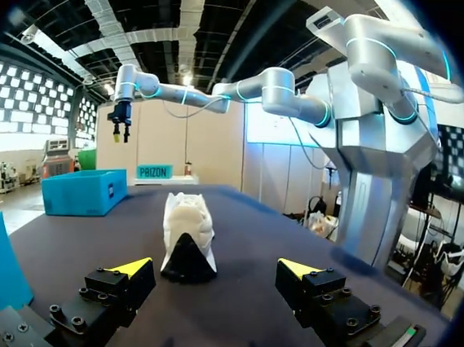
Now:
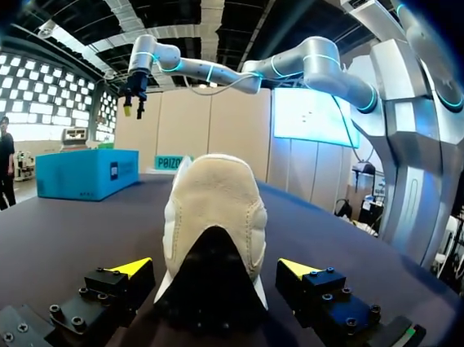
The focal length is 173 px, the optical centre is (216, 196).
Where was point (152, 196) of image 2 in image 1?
[143, 209]
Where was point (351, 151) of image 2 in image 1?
[322, 152]
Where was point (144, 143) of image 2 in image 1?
[126, 153]
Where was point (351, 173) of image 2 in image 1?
[325, 171]
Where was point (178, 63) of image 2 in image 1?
[157, 89]
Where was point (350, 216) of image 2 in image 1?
[324, 211]
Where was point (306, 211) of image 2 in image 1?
[262, 215]
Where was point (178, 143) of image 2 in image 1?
[157, 152]
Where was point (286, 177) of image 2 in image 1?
[260, 180]
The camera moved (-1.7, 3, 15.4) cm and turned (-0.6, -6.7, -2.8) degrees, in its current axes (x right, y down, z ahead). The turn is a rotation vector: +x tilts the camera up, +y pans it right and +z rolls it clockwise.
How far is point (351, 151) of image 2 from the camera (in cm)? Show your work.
Same point in image 1: (322, 152)
Lens distortion: too large to triangulate
Depth ≈ 220.3 cm
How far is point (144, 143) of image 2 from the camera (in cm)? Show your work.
Same point in image 1: (126, 153)
Lens distortion: too large to triangulate
Depth ≈ 237.2 cm
